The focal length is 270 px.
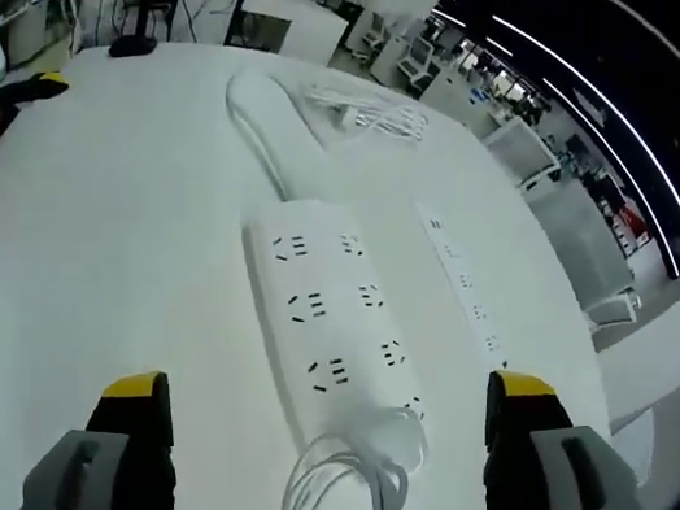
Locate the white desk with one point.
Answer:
(85, 286)

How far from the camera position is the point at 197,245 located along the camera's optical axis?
186 millimetres

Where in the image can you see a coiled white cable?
[341, 500]

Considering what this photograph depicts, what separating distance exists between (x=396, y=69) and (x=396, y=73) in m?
0.059

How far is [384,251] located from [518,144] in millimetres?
1562

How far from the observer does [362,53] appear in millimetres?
3305

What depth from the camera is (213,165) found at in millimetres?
233

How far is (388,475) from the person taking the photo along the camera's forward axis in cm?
6.7

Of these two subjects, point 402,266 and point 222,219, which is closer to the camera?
point 222,219

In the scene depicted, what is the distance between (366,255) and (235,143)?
0.182 meters

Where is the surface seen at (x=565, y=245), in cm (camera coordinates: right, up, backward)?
(77.5, 3.4, -70.8)

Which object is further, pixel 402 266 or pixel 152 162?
pixel 402 266

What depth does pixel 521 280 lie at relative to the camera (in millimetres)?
401

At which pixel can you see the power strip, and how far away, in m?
(334, 325), 0.171 m

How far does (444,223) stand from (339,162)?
0.165 metres

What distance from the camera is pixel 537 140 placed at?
3.924 feet

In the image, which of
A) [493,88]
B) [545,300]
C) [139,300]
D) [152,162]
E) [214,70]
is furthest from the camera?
[493,88]

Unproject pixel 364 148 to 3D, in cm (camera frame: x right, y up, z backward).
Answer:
(3.5, 15.1, -36.9)

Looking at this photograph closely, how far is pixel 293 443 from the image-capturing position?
143mm

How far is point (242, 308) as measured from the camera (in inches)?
7.03
